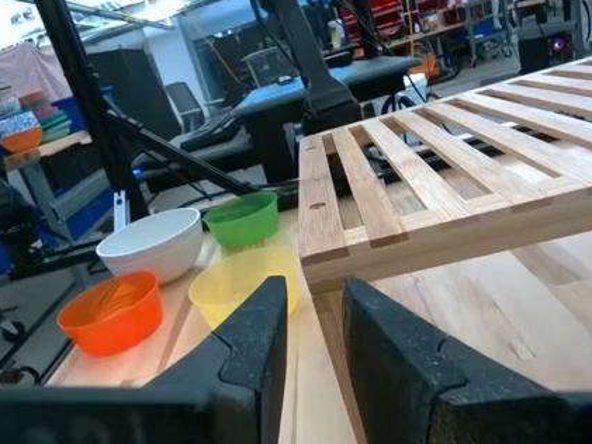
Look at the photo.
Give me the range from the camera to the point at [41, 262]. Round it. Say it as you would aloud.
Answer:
thirty-four inches
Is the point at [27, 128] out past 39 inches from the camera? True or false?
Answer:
true
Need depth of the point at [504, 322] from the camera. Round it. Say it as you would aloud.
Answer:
fifteen inches
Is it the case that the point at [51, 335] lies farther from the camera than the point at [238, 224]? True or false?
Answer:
true
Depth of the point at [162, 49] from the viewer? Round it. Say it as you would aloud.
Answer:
one hundred ninety-six inches
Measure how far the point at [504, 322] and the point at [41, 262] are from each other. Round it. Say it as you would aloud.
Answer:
thirty-two inches
